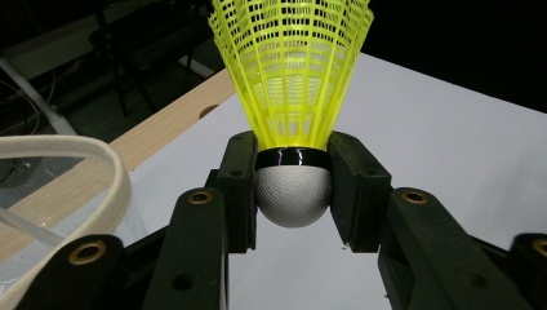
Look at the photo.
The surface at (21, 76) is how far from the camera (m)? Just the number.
1.232
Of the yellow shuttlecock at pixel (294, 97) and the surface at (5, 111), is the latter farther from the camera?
Yes.
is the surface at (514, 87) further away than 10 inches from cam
Yes.
